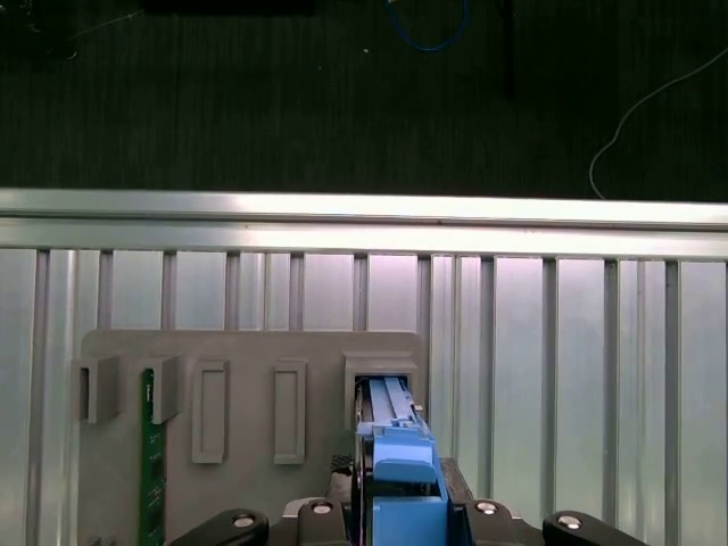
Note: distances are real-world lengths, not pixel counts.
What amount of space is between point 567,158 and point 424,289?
944mm

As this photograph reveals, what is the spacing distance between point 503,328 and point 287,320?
0.444 feet

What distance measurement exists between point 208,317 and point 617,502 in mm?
280

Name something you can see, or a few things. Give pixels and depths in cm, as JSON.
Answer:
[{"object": "green circuit board", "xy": [146, 477], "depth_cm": 24.8}, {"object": "disk", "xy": [387, 404], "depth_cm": 18.8}]

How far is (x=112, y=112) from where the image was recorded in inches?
40.77

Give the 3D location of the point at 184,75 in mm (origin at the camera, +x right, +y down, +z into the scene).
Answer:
(-420, -473, 1041)

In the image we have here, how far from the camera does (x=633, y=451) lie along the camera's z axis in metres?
0.282

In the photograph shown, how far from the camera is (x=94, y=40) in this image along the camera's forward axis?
3.415 feet

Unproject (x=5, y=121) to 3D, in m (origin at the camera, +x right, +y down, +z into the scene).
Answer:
(-0.836, -0.366, 1.035)

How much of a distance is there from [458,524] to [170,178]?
1.073m

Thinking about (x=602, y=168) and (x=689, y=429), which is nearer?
(x=689, y=429)

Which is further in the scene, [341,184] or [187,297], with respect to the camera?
[341,184]

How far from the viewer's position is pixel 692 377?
284 millimetres

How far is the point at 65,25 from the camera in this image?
1.042m

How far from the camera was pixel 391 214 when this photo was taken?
281mm

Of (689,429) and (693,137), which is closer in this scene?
(689,429)

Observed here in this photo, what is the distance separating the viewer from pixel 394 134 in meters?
1.052

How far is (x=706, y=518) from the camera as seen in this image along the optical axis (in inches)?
11.10
